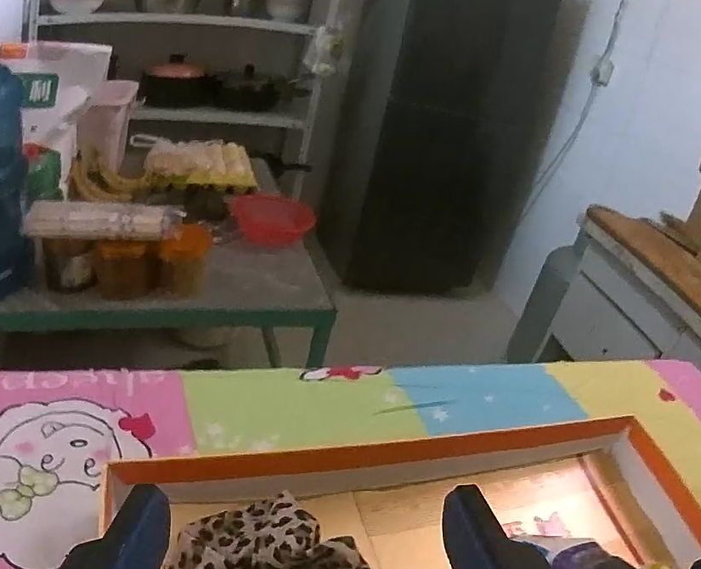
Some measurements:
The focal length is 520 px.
how far behind the orange-rimmed box near column 370, row 452, depth-wise, is the dark fridge near column 449, row 115, in m?

about 1.51 m

What is the depth value of pixel column 268, row 85, in m?

about 1.73 m

what's the real distance the dark fridge near column 449, row 115 to pixel column 538, row 267
Answer in m.

about 0.71 m

So how far is pixel column 548, row 238 from the orange-rimmed box near column 370, row 452, in m?

about 1.91 m

Range to pixel column 684, row 529, in m?

about 0.23 m

